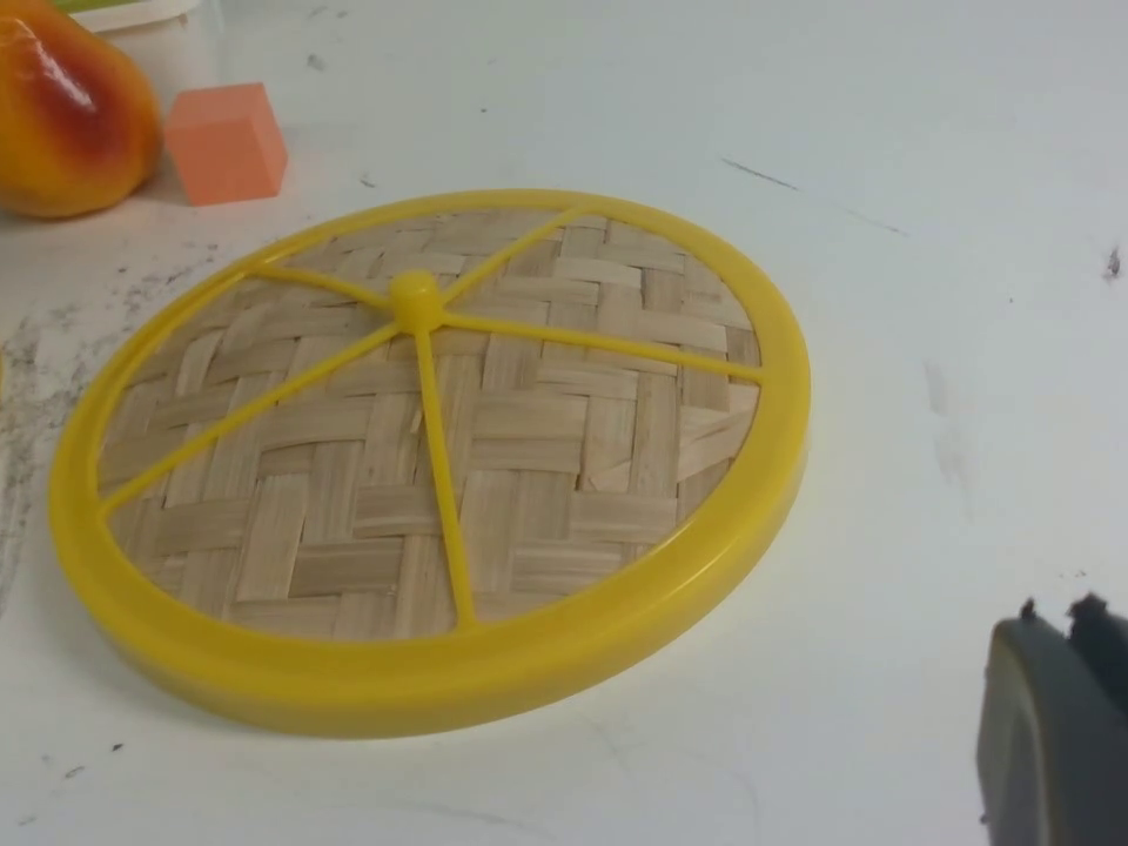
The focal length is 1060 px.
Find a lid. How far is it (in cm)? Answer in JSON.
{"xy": [440, 436], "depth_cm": 28.3}
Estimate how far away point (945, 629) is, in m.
0.258
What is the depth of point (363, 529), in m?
0.266
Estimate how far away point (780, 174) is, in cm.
41.6
